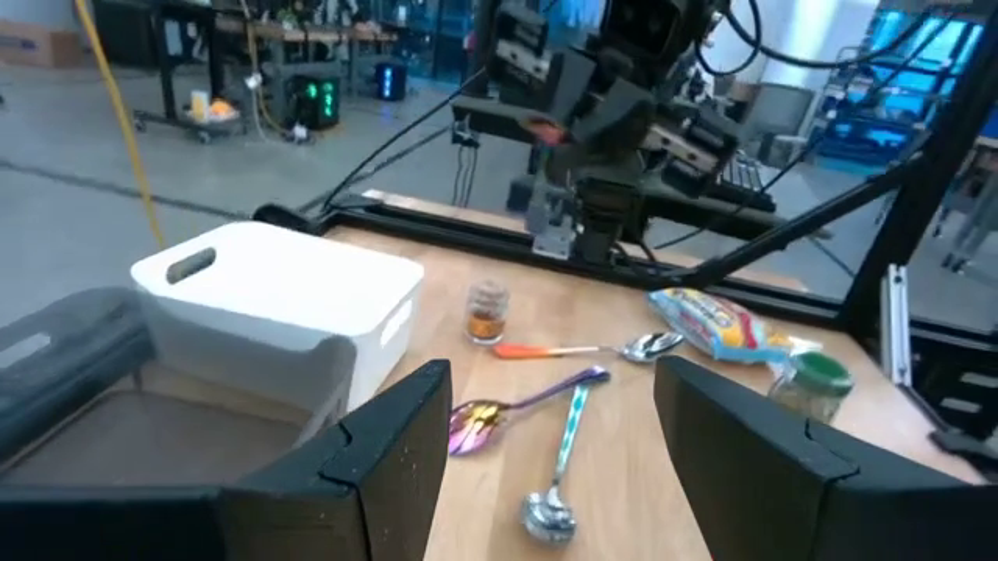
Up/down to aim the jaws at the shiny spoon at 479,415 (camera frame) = down
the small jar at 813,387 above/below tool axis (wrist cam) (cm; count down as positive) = +12.9
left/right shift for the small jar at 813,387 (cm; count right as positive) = +20.4
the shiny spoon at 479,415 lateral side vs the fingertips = left
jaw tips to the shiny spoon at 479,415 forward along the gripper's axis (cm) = 24.1
